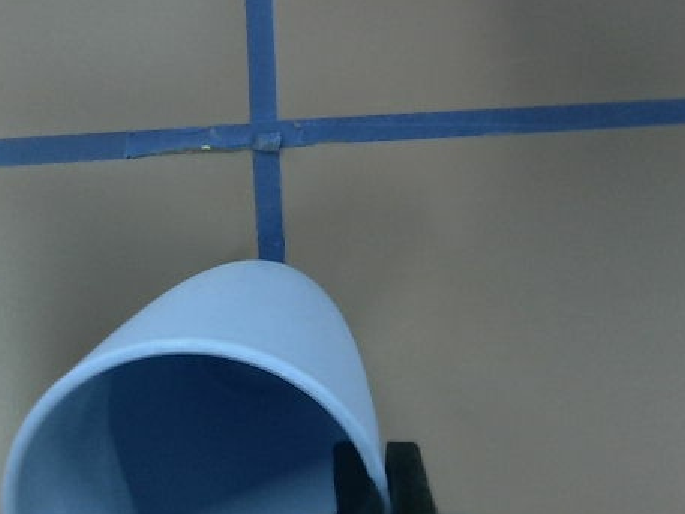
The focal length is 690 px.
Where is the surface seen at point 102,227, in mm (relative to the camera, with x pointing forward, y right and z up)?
(238, -83, 10)

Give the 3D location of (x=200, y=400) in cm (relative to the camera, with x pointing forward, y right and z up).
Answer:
(22.9, -4.7, -4.7)

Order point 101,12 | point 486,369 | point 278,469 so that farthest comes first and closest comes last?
point 486,369
point 101,12
point 278,469

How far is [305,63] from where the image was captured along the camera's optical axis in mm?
242

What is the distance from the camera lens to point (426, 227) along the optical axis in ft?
0.824

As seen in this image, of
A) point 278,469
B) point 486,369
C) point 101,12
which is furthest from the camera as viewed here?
point 486,369

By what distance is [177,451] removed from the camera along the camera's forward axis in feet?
0.674

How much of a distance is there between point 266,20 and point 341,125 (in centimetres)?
4.5

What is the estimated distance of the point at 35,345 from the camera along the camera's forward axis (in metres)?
0.238

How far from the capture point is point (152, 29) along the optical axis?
235mm

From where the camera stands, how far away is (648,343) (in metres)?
0.263

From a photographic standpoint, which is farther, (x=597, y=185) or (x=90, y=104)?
(x=597, y=185)

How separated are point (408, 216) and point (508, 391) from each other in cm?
7.4

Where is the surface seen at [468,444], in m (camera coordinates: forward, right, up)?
(0.257, 0.046, -0.068)

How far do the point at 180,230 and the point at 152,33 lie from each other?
2.69 inches

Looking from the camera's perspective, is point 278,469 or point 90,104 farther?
point 90,104

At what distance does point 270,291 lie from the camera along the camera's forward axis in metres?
0.199

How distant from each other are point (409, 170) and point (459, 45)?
48mm

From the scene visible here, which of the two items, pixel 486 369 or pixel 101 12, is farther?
pixel 486 369

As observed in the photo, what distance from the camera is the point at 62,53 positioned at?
232 mm

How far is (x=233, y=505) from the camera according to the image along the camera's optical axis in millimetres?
196

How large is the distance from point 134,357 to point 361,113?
13.9cm
